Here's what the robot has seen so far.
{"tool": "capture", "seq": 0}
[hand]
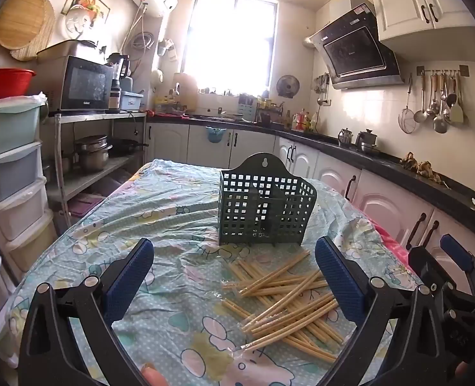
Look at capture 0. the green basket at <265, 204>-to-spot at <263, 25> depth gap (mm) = 1559
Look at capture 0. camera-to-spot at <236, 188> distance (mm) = 394
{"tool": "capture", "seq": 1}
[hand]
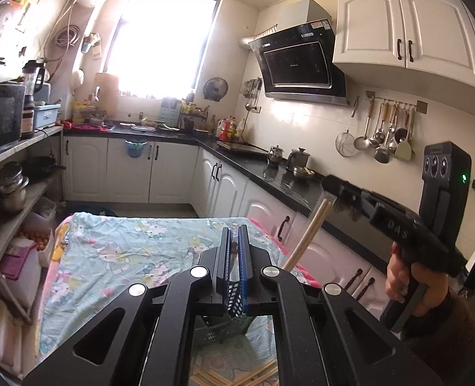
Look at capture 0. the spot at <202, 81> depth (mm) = 2105
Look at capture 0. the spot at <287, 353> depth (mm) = 164
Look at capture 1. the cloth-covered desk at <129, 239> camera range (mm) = 553
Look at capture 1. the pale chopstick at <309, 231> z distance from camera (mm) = 211
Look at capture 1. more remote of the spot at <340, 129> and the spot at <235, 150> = spot at <235, 150>
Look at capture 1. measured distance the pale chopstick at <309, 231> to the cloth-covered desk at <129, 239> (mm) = 557
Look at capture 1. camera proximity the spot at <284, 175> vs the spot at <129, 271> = spot at <129, 271>
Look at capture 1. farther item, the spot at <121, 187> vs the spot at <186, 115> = spot at <186, 115>
